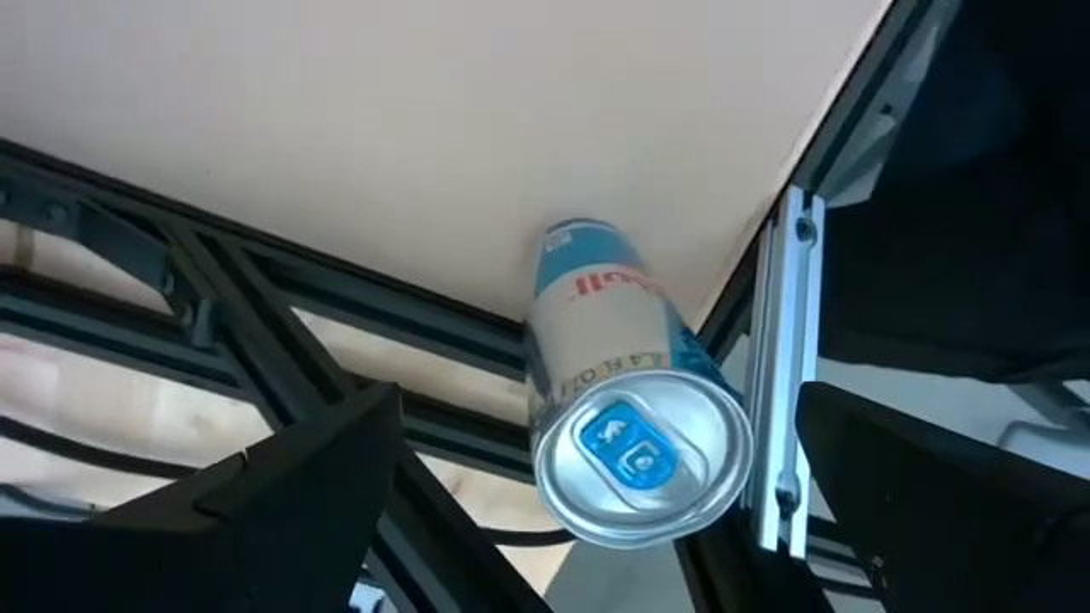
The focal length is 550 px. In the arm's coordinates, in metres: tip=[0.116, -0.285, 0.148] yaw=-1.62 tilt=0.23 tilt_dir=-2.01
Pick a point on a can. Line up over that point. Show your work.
Can: at (622, 401)
Where the gripper would land: (502, 216)
Offset right in the picture ≈ 0.016 m
Offset up in the picture ≈ -0.019 m
Picture right, in the arm's axes = (cos(yaw), sin(yaw)) = (cos(-1.62), sin(-1.62)) = (-0.049, -0.999)
Picture up, in the arm's axes = (-sin(yaw), cos(yaw)) = (0.999, -0.049)
Move = offset right × picture right + offset up × picture up = 0.016 × (-0.049, -0.999) + (-0.019) × (0.999, -0.049) = (-0.020, -0.015) m
Goal = tip + move = (0.116, -0.285) + (-0.020, -0.015) = (0.096, -0.300) m
Length of the move = √((-0.020)² + (-0.015)²) = 0.025 m
Lined up before moving (within 0.02 m)? 0.025 ≥ 0.02, so no
